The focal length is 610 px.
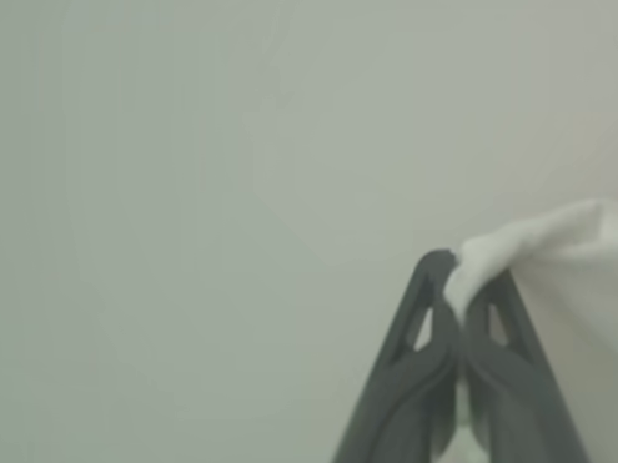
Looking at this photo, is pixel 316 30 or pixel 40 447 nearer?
pixel 316 30

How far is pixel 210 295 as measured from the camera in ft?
1.01

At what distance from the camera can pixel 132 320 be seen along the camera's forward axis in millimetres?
318

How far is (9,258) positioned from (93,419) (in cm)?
8.6

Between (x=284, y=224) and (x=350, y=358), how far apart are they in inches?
2.83

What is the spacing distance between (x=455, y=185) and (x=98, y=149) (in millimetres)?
156

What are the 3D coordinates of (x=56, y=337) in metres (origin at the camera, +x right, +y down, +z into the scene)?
(-0.113, 0.049, 0.327)

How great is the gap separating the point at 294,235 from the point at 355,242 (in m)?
0.03

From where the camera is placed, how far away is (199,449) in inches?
13.05

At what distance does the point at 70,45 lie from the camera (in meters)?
0.29

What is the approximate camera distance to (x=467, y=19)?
0.26 m

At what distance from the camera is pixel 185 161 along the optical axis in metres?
0.30

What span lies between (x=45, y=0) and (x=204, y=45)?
0.218 feet

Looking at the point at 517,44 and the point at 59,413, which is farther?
the point at 59,413

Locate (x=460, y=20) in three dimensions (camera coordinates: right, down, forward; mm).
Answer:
(65, -93, 262)

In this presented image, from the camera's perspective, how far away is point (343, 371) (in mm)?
305

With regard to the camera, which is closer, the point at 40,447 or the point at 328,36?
the point at 328,36

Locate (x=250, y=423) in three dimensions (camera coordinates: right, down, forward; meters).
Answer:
(-0.027, 0.095, 0.322)

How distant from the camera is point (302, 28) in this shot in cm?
27.1

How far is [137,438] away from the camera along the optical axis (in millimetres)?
335

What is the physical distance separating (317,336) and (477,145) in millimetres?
119
